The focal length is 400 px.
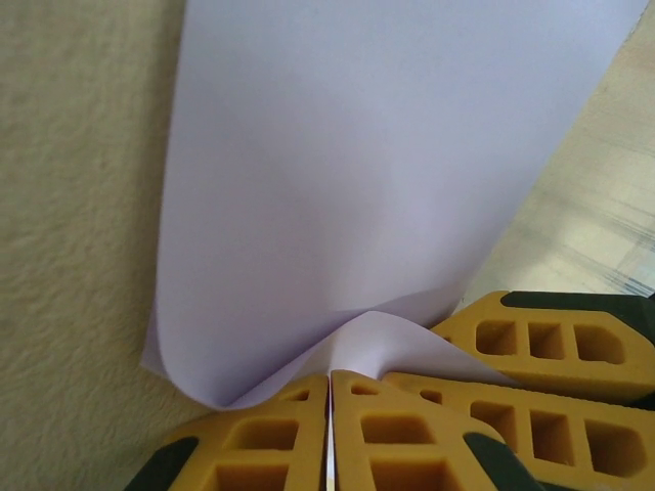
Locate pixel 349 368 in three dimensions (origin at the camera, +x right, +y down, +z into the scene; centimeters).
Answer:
(0.6, 3.1, 9.8)

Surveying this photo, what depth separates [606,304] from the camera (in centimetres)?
10.5

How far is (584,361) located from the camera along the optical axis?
3.76 inches

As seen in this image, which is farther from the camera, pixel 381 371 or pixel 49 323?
pixel 381 371

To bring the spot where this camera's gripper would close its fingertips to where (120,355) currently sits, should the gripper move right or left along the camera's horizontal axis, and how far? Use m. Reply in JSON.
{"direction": "left", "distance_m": 0.028}

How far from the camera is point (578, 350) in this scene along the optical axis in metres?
0.104

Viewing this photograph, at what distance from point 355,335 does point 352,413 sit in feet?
0.076

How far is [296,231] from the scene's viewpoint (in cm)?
6.3

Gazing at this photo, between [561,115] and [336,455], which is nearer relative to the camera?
[336,455]

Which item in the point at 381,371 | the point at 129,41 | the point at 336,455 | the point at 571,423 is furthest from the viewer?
the point at 381,371

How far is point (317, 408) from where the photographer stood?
0.239ft

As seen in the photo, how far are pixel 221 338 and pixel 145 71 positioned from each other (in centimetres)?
4.1

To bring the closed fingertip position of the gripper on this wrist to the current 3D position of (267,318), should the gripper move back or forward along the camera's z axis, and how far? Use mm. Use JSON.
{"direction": "back", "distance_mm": 24}

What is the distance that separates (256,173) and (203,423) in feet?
0.148

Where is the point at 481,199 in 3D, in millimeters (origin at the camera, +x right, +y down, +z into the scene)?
(40, -11, 101)

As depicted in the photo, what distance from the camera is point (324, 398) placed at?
7.7cm

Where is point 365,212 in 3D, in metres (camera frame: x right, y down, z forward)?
(0.008, -0.006, 0.073)

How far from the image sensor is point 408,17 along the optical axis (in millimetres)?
55

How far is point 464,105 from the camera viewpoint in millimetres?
75

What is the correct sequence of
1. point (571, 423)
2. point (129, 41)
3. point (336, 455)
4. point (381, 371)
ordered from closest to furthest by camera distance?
point (129, 41)
point (336, 455)
point (571, 423)
point (381, 371)

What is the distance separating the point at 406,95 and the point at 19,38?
0.164ft

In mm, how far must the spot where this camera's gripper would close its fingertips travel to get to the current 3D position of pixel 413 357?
27

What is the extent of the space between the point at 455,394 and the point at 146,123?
0.299 feet

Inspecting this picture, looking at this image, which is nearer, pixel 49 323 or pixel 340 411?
pixel 49 323

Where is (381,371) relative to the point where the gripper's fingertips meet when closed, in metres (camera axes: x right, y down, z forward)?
(0.015, 0.001, 0.015)

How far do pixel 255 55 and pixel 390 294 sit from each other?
66 millimetres

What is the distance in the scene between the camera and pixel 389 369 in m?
0.109
